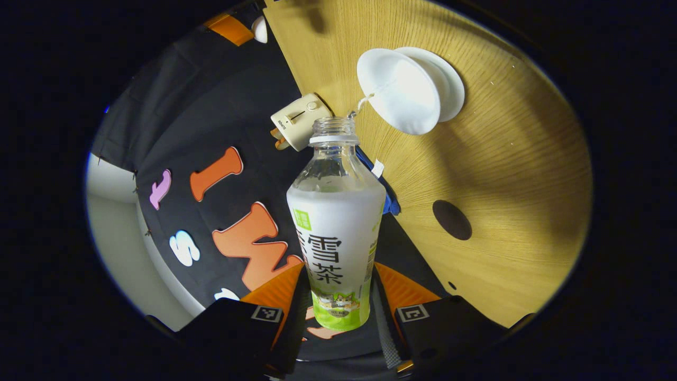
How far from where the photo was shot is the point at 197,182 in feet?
1.775

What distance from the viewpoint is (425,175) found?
236 mm

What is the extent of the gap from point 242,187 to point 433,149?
23.72 inches

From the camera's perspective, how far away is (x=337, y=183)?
8.2 centimetres

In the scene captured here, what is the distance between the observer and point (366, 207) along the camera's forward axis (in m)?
0.081

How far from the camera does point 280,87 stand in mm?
539

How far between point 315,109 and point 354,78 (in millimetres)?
204

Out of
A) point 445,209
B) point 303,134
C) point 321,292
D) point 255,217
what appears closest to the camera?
point 321,292

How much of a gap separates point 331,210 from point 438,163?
0.597ft

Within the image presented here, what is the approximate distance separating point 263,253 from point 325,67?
627 mm

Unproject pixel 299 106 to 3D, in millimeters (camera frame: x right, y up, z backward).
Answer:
(-102, 260, -384)

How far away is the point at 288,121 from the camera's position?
0.382 metres

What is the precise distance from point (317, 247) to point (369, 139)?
30.8cm

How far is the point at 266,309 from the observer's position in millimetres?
62

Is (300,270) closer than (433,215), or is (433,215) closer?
(300,270)

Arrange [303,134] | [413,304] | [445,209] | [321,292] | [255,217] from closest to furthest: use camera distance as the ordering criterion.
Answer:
[413,304] < [321,292] < [445,209] < [303,134] < [255,217]

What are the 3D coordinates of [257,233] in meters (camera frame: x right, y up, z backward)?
(-0.278, -0.156, -0.519)

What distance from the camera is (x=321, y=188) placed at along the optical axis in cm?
8.1

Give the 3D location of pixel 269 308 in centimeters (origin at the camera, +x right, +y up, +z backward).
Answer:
(-3.7, -6.9, -6.4)

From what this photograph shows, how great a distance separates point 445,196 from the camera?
0.214m

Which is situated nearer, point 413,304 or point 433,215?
point 413,304

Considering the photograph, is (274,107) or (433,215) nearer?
(433,215)

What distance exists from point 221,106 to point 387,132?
0.702m
